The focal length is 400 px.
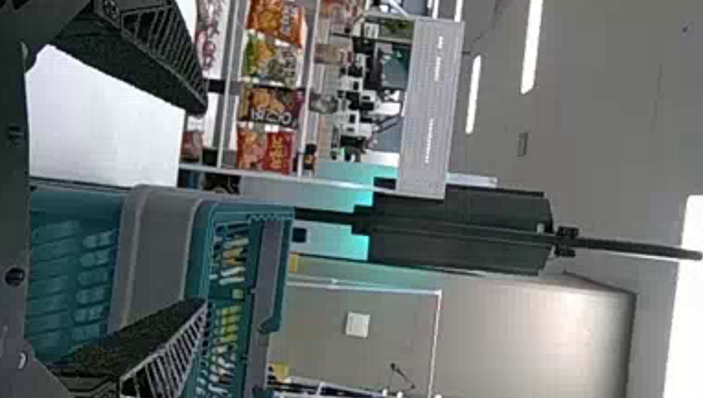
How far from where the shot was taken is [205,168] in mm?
1461

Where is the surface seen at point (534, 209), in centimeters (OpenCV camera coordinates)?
(72.7, 4.0, 155.7)

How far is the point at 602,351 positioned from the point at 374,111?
11.237ft

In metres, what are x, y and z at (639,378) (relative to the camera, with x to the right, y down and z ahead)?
(1.534, 0.956, 2.043)

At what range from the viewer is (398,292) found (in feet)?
7.089

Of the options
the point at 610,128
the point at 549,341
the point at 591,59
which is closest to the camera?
the point at 549,341

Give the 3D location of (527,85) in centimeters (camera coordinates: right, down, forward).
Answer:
(182.4, -117.4, 408.2)

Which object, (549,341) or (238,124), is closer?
(238,124)

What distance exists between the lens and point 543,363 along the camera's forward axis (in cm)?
216.5

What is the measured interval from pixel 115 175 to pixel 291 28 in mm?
1178

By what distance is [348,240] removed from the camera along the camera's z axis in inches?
89.61

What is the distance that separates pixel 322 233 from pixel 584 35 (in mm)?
2819

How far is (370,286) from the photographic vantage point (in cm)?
207.1

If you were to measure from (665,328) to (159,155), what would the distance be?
2.409 m

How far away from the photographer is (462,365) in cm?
219.4

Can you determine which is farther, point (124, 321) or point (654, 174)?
point (654, 174)

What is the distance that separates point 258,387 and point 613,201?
2.739m

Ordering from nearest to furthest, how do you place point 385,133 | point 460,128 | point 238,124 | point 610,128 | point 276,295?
1. point 276,295
2. point 238,124
3. point 610,128
4. point 385,133
5. point 460,128

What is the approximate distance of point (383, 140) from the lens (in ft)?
15.719

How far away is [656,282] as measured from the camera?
6.698 ft

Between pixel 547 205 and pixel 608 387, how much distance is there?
1328mm

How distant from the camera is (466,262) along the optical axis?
1.571m

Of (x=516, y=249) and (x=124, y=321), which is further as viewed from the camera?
(x=516, y=249)
